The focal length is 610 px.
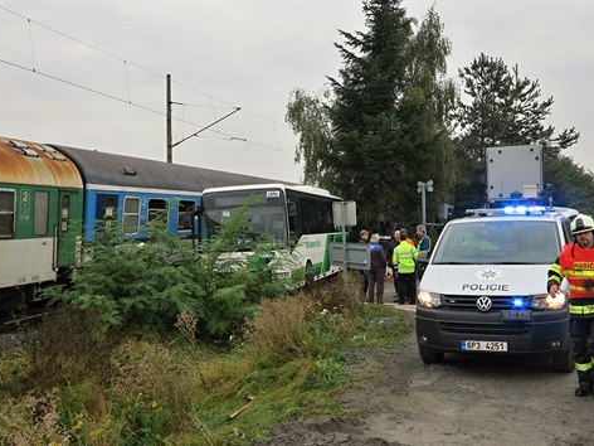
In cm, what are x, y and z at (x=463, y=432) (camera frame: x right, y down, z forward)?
(133, 167, 479)

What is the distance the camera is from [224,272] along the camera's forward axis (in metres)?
9.63

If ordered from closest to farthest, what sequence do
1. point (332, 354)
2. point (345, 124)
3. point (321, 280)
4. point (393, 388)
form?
point (393, 388) < point (332, 354) < point (321, 280) < point (345, 124)

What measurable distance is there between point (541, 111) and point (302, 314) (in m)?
45.9

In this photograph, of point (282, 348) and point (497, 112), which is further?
point (497, 112)

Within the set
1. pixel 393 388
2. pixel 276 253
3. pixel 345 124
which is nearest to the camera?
pixel 393 388

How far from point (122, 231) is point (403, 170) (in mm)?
17843

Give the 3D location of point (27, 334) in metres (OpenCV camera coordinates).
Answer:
(-2.75, 1.14, 6.28)

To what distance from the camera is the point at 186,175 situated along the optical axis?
16.7 metres

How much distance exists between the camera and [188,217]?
15.1 metres

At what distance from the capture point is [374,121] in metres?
24.2

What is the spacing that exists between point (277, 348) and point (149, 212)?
8.37 m

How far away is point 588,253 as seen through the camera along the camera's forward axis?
18.7ft

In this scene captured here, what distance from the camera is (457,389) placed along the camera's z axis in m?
6.05

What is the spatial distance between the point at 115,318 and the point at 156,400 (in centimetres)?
332

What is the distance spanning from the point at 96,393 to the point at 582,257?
4582 millimetres

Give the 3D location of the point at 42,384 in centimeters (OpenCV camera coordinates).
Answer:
(-217, 138, 525)

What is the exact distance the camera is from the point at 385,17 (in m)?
25.5

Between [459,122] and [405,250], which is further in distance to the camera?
[459,122]

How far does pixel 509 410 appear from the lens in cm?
537

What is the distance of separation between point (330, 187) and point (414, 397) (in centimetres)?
2040

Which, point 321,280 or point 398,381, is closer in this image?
point 398,381

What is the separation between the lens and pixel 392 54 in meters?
25.4
